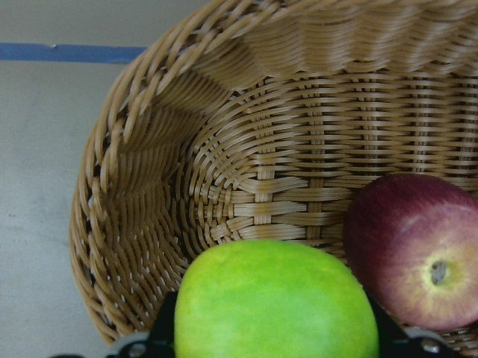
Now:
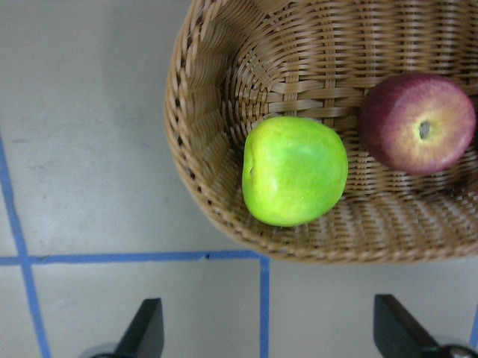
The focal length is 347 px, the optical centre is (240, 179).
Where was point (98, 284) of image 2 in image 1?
out of view
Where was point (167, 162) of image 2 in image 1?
hidden
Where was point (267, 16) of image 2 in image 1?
[235, 93]
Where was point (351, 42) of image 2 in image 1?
[345, 131]
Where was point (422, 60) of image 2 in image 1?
[437, 155]
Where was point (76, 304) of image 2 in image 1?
out of view
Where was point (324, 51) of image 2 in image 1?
[310, 142]
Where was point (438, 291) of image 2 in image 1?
out of view
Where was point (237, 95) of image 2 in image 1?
[193, 191]
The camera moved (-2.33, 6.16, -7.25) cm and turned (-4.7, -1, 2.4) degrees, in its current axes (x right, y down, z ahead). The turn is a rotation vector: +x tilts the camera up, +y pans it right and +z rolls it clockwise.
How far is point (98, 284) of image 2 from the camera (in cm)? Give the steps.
In image 1: out of view, so can't triangulate
Depth by eye ≈ 35.1 cm
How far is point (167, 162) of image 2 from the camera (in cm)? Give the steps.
In image 1: hidden, so can't triangulate
Depth by eye ≈ 31.6 cm
